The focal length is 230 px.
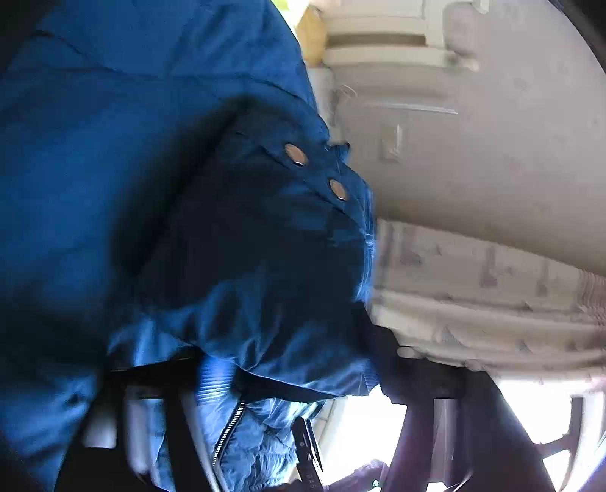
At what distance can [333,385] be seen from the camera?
0.286 ft

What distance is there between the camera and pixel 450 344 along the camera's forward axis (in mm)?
586

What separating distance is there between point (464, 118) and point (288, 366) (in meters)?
0.98

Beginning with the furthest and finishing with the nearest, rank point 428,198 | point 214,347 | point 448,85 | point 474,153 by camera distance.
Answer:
1. point 428,198
2. point 474,153
3. point 448,85
4. point 214,347

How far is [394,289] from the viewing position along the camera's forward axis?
0.83 metres

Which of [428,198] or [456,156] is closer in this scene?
[456,156]

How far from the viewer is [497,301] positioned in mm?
705

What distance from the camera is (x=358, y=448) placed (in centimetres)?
53.8

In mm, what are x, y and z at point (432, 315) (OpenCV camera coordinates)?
(438, 218, 693)

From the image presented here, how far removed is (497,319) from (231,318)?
3.098 ft

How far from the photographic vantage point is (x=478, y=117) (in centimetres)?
57.9

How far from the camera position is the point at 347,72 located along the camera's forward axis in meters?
0.66

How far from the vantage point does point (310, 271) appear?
3.65 inches

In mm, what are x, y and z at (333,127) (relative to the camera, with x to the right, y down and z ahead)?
(92, -399, 663)

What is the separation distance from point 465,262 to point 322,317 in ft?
3.08

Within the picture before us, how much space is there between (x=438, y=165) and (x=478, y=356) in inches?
29.09

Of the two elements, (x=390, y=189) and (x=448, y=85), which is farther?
(x=390, y=189)
